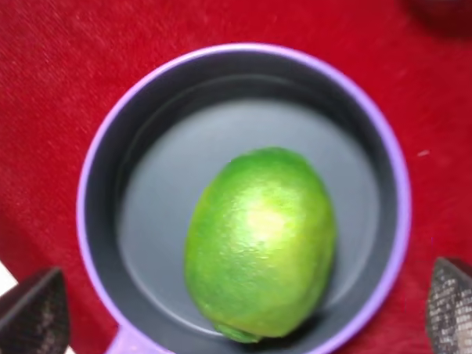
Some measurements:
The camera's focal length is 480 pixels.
Tell me if the tool tip is pointed at the lime with no more than 10 mm of miss.
a: No b: Yes
Answer:
a: No
